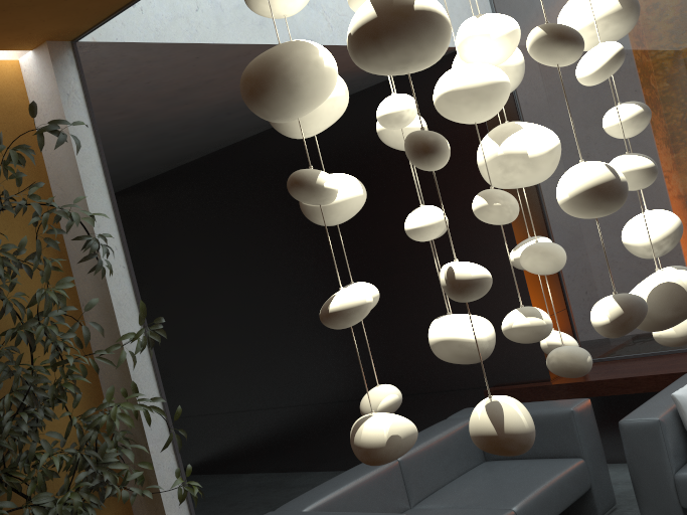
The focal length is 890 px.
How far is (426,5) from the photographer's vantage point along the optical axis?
120cm

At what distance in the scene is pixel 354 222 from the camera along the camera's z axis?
7127 millimetres

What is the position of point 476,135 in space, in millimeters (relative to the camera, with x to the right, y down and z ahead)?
(932, -858, 6227)

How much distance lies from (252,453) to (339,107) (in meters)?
7.26

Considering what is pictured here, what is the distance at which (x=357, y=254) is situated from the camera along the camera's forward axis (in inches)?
282

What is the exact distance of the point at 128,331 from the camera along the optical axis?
12.7 ft

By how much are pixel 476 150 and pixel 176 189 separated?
11.2 feet

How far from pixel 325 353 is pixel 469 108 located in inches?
249

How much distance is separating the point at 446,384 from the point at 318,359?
1334mm

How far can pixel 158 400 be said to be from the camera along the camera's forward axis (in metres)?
3.73

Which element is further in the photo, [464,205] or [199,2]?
[464,205]

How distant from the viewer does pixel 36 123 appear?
4.00 metres

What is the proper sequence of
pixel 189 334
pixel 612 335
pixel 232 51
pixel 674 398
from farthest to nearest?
1. pixel 189 334
2. pixel 232 51
3. pixel 674 398
4. pixel 612 335

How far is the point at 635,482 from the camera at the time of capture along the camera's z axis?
444 cm

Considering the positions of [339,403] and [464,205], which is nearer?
[464,205]

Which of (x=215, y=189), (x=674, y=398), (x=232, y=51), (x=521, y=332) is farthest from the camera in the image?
(x=215, y=189)

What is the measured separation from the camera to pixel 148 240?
29.5 ft

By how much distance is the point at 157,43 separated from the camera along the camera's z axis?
4.28 m

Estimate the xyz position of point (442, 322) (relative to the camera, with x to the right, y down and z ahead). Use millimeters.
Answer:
(167, 110, 1503)

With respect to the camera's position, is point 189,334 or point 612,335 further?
point 189,334

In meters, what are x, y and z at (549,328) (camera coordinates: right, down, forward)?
(0.32, 0.11, 1.40)

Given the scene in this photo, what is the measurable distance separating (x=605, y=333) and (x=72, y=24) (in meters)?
3.07

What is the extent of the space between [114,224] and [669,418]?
2.81 m
